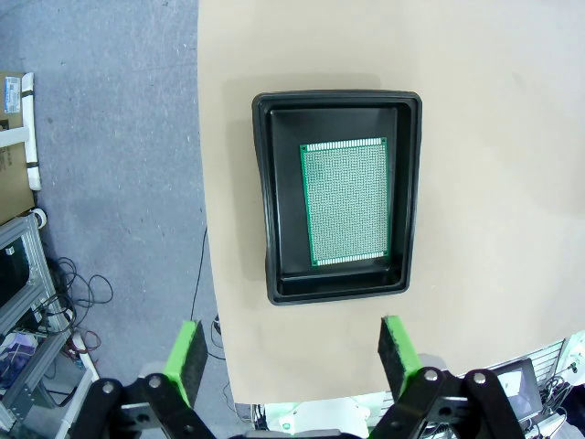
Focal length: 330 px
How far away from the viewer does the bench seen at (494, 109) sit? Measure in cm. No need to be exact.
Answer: Approx. 29 centimeters
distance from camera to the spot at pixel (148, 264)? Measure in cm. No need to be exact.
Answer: Approx. 125 centimeters
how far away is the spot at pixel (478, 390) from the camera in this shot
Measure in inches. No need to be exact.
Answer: Approx. 3 inches
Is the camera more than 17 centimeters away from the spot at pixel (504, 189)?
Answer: Yes
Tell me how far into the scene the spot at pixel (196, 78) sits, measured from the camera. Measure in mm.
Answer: Approx. 1021 millimeters
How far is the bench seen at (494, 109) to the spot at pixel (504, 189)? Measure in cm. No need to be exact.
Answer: Approx. 9 centimeters
